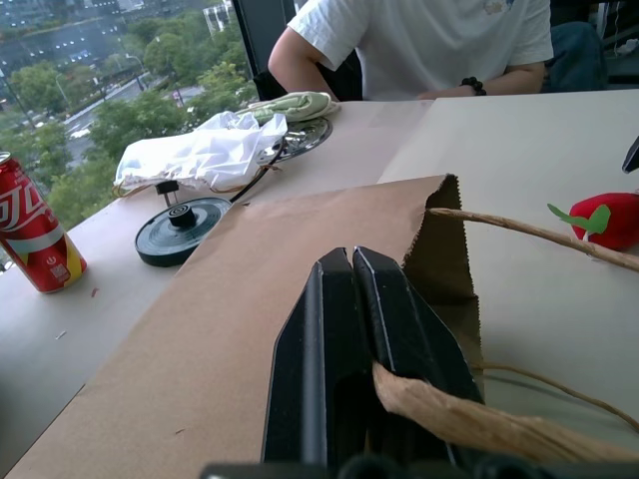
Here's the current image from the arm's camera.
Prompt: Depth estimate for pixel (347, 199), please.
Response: Estimated at 0.207 m.

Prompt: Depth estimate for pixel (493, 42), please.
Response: Estimated at 0.791 m.

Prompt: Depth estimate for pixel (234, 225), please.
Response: Estimated at 0.258 m.

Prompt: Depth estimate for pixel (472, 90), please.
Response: Estimated at 0.791 m.

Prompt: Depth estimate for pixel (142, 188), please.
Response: Estimated at 0.592 m.

